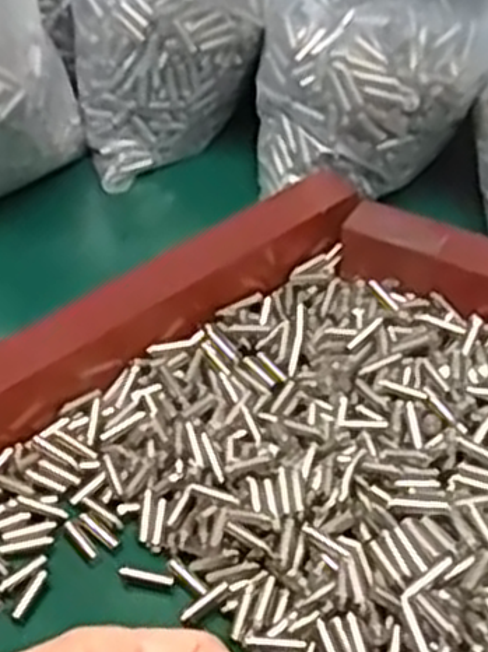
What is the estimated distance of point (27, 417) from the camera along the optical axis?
426mm

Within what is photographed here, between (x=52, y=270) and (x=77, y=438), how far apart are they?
162 millimetres

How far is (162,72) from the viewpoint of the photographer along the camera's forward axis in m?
0.535

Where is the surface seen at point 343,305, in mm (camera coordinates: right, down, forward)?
(47, -9, 468)

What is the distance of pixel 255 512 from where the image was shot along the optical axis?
0.376 m

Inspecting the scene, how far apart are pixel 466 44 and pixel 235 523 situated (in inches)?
10.80

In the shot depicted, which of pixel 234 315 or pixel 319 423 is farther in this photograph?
pixel 234 315

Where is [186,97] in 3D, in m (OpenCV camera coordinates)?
(-0.032, -0.127, 0.549)

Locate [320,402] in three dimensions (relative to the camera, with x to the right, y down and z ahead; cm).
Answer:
(3.3, 3.3, 42.3)

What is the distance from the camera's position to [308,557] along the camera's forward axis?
1.176 feet

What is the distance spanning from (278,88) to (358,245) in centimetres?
10.3

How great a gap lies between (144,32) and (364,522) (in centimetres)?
29.7

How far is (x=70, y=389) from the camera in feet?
1.423

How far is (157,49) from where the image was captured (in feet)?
1.733

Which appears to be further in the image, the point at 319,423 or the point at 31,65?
the point at 31,65

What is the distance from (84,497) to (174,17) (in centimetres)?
26.4

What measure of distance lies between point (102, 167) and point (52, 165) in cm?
2.9

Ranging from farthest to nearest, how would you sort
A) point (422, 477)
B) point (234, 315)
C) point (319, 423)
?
1. point (234, 315)
2. point (319, 423)
3. point (422, 477)

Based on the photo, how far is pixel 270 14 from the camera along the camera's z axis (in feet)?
1.735

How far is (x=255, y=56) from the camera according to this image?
547mm

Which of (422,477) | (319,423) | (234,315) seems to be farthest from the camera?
(234,315)

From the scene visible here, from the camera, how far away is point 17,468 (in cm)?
40.7

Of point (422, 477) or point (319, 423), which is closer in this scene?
point (422, 477)
